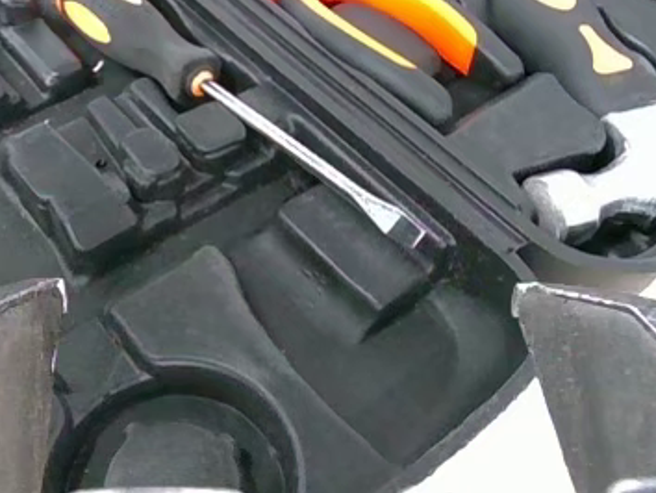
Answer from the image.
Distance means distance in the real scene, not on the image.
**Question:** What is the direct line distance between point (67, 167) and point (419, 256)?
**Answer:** Roughly 10.5 cm

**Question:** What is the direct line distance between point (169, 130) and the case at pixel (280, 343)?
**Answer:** Roughly 8.1 cm

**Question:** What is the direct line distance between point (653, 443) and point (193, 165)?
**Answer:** Roughly 17.2 cm

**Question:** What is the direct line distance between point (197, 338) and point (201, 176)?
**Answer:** Roughly 6.1 cm

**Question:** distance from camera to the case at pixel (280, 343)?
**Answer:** Roughly 19.6 cm

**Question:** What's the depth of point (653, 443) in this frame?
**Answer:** Roughly 7.6 cm

